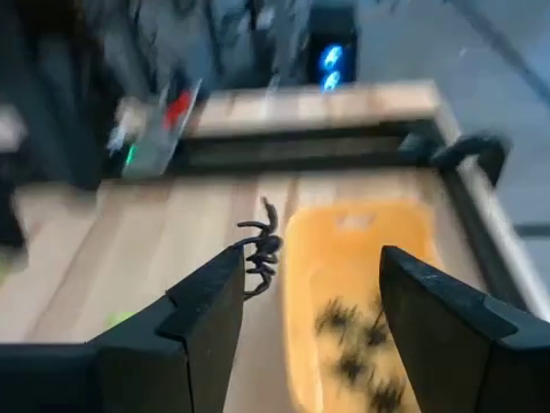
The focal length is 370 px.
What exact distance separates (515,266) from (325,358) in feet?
0.52

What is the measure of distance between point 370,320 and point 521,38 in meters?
3.08

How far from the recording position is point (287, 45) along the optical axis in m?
1.35

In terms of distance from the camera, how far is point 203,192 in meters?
0.40

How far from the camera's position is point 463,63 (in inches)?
92.71

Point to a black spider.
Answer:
(259, 249)

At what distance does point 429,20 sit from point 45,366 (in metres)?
3.54

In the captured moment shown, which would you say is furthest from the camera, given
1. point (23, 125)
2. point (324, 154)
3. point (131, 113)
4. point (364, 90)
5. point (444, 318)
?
point (364, 90)

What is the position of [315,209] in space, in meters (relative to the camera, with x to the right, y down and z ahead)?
(0.030, 0.002, 0.278)

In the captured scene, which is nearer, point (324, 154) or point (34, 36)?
point (34, 36)

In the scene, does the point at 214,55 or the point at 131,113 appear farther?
the point at 214,55

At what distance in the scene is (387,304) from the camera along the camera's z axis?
0.326ft

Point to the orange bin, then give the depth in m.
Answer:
(358, 264), 0.299 m

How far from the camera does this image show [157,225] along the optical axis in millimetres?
369

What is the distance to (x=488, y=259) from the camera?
0.925 feet

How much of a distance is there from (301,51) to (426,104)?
1342 mm

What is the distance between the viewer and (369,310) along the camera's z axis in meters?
0.27

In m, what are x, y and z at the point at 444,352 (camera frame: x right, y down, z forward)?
(0.033, 0.029, 0.073)

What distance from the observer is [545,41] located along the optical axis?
2446 mm
